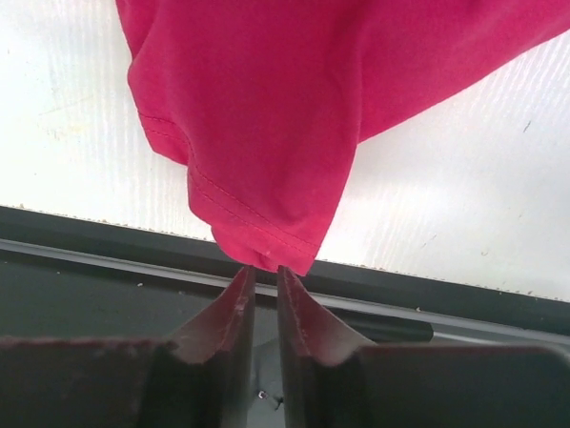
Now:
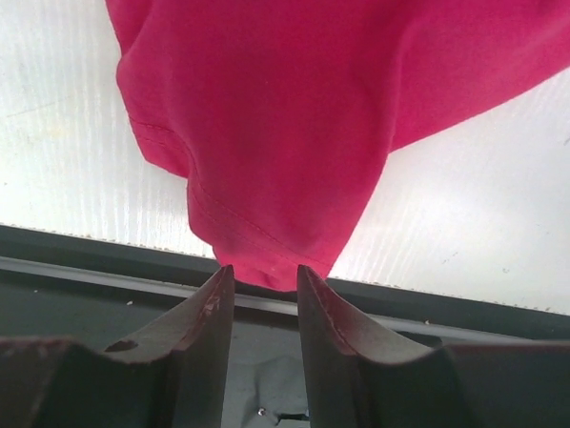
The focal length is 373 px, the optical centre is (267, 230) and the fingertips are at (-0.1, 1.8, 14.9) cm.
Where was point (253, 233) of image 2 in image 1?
[244, 212]
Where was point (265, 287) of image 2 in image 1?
[260, 268]
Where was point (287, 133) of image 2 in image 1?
[271, 123]
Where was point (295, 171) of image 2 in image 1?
[280, 156]
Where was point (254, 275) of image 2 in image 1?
[248, 254]
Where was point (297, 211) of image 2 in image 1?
[282, 192]
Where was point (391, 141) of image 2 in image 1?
[359, 130]
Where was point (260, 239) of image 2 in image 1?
[251, 218]
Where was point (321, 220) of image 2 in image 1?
[304, 201]
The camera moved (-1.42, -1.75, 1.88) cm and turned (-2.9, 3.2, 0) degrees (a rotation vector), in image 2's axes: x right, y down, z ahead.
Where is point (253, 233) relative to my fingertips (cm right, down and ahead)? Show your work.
In image 1: (244, 212)
Lens distortion: small
With the camera's turn undone = (244, 212) rotated by (2.9, -3.2, 0) degrees = (223, 193)
Parallax in y = 193 - 233 = -40 px
Pixels from centre = 193 - 230 = -37 px
Depth = (focal length · move down - pixels from centre · move ahead) / parallax = (373 · (-1.75) - (-37) · 1.88) / (-40) = (-652.75 - (-69.56)) / (-40) = -583.19 / (-40) = 14.6 cm
Right of the camera = (x - centre x) · depth / focal length = (253 - 267) · 14.6 / 373 = -0.5 cm
Down from the camera = (y - centre y) · depth / focal length = (233 - 230) · 14.6 / 373 = 0.1 cm
From the fingertips = (right, down, depth) - fingertips = (-0.5, 0.1, 14.6) - (-0.1, 1.8, 14.9) = (-0.4, -1.7, -0.3) cm
Would the fingertips close on that exact spot? maybe
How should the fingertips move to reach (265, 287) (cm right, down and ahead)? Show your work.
In image 1: (260, 268)
Lens distortion: small
With the camera's turn undone = (260, 268) rotated by (2.9, -3.2, 0) degrees = (239, 249)
Parallax in y = 249 - 287 = -38 px
Pixels from centre = 249 - 230 = 19 px
Depth = (focal length · move down - pixels from centre · move ahead) / parallax = (373 · (-1.75) - 19 · 1.88) / (-38) = (-652.75 - 35.72) / (-38) = -688.47 / (-38) = 18.1 cm
Right of the camera = (x - centre x) · depth / focal length = (265 - 267) · 18.1 / 373 = -0.1 cm
Down from the camera = (y - centre y) · depth / focal length = (287 - 230) · 18.1 / 373 = 2.8 cm
From the fingertips = (right, down, depth) - fingertips = (-0.1, 2.8, 18.1) - (-0.1, 1.8, 14.9) = (0.0, 1.0, 3.2) cm
Would the fingertips close on that exact spot? no
